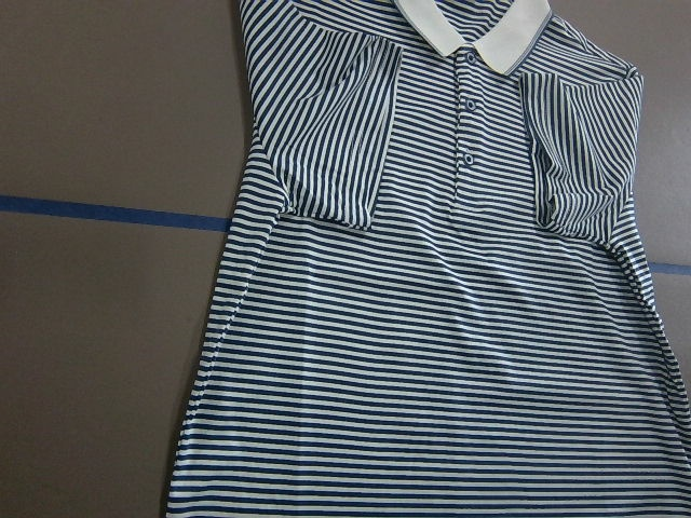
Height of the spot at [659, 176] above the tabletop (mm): 0
